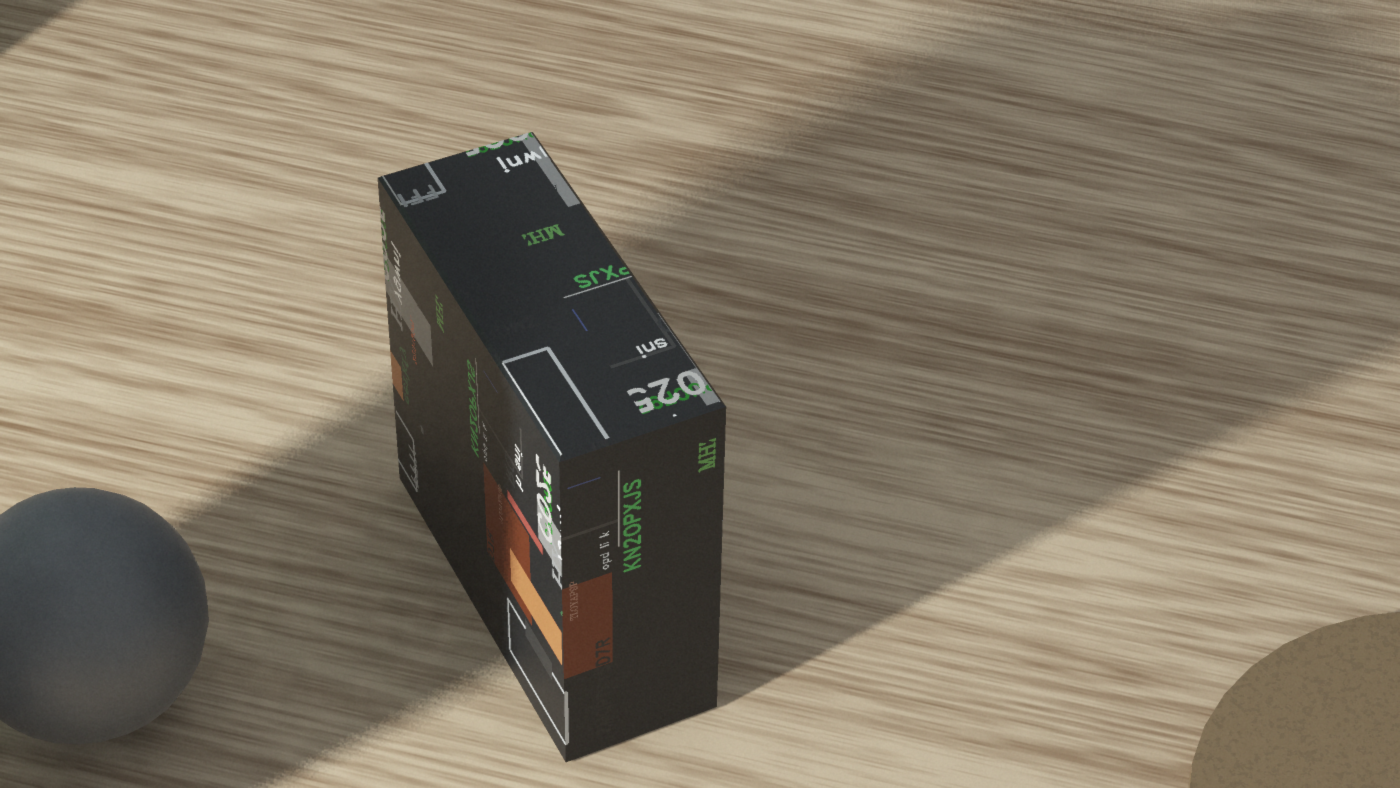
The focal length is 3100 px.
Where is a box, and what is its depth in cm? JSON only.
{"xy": [555, 442], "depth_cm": 47.5}
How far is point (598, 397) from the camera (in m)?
0.482
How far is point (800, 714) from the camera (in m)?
0.533
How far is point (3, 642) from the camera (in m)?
0.498
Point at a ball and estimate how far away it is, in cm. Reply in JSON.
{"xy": [94, 615], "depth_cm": 49.7}
